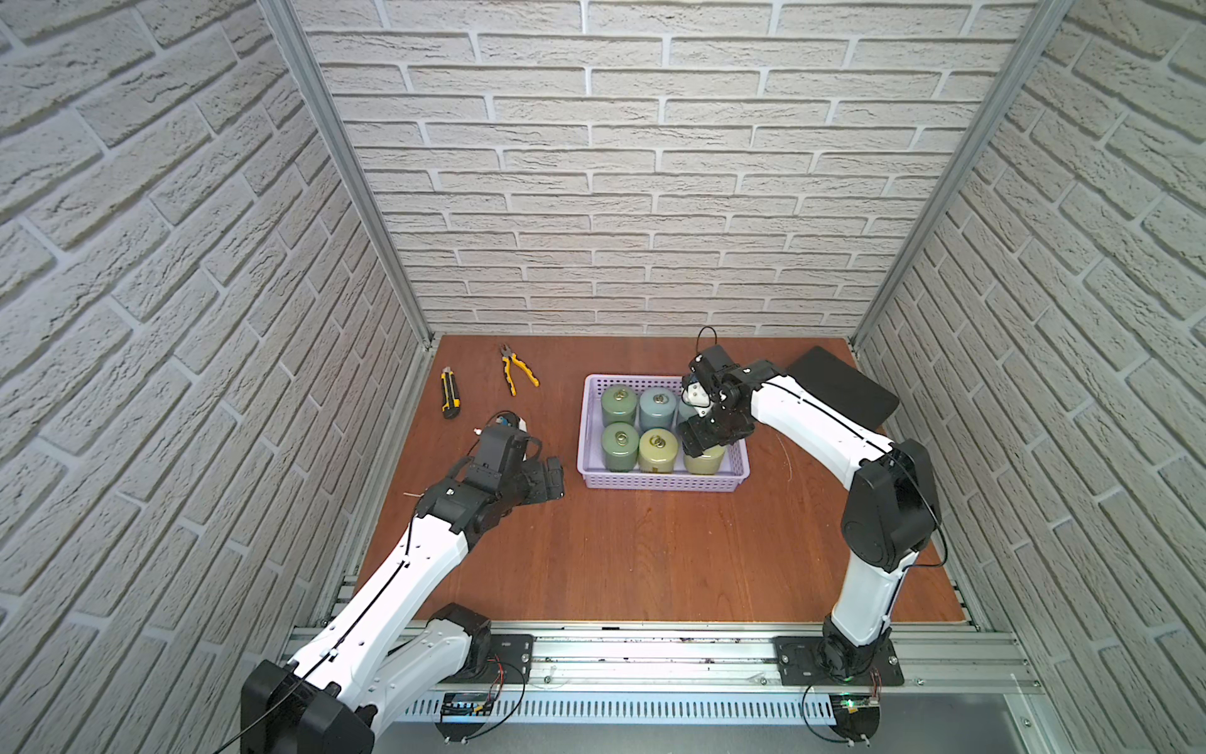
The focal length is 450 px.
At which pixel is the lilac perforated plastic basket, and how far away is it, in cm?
(631, 439), 92.9 cm
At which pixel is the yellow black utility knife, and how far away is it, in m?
(451, 405), 1.068 m
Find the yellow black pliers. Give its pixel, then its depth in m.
(509, 357), 1.163 m
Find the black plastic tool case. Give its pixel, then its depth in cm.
(848, 383), 107.1 cm
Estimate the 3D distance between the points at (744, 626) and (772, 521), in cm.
20.7
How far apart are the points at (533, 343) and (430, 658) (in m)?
0.791
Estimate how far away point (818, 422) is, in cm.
56.5
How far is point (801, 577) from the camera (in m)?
0.848
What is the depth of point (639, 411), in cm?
100.8
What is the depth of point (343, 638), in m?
0.423
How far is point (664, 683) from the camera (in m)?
0.740
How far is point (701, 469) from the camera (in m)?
0.934
